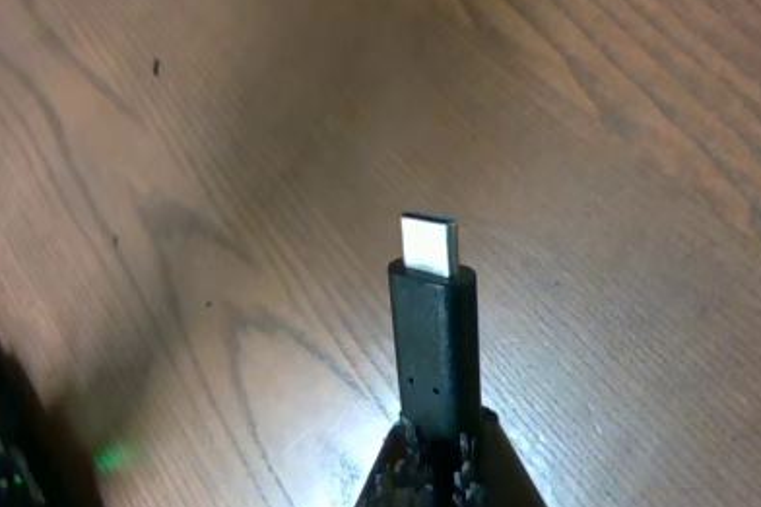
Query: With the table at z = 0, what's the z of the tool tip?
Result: I'd estimate 8.0in.
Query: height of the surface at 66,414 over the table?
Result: It's 0.0in up.
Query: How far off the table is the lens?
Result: It's 11.6in up.
